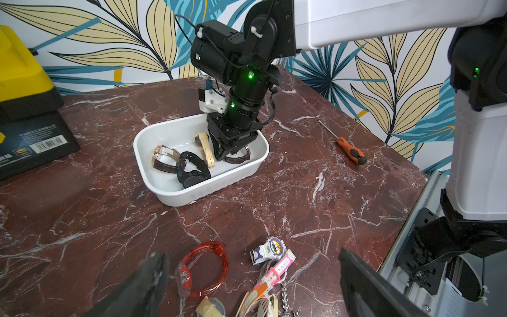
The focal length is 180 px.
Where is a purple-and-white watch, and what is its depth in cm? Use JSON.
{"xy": [270, 249], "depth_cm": 28.1}
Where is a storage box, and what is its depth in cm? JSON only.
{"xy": [203, 189], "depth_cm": 31.6}
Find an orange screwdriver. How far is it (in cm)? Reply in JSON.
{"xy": [352, 153], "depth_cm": 50.8}
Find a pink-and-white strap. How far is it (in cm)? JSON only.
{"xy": [278, 267], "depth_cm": 26.9}
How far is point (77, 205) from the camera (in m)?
0.30
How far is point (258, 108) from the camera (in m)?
0.30
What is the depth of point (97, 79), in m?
0.49
